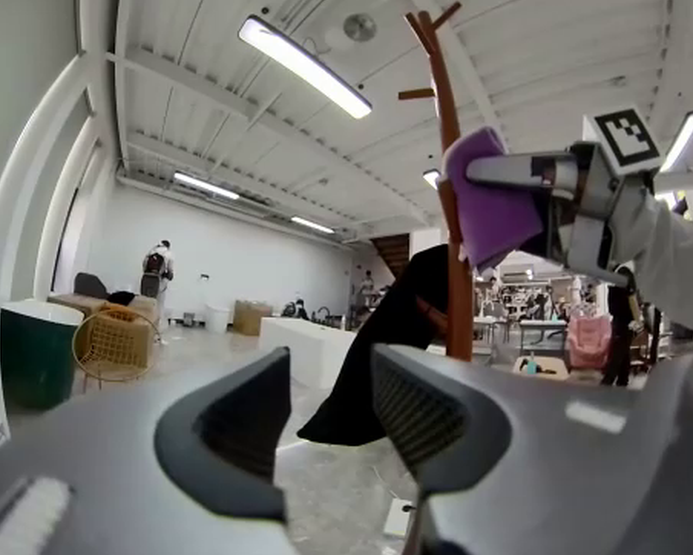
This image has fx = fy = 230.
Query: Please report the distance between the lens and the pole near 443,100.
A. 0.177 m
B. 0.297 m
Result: B
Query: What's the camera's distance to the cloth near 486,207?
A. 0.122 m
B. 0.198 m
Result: B
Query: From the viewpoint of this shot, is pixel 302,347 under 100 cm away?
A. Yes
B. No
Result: B
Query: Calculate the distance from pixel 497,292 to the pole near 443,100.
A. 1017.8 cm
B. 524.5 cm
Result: B
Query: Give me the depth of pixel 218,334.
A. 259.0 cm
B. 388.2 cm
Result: B
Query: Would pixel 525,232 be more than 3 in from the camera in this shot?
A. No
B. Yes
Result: B
